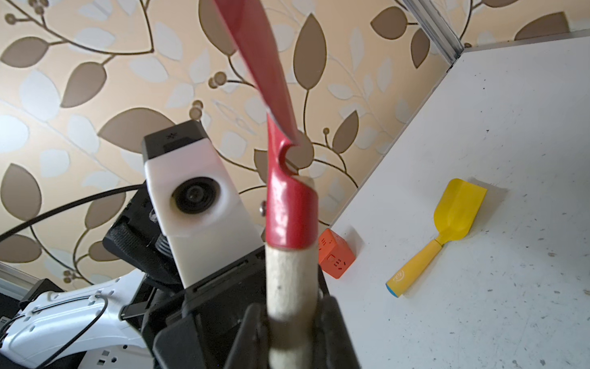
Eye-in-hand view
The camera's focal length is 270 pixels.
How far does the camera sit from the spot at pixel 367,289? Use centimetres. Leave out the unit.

50.3

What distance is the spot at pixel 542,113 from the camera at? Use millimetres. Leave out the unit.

412

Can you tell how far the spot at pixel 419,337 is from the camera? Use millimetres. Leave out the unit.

393

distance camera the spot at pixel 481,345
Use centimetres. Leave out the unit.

33.6

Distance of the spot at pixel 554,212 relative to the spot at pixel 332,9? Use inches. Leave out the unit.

20.7

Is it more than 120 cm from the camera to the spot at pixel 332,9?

No

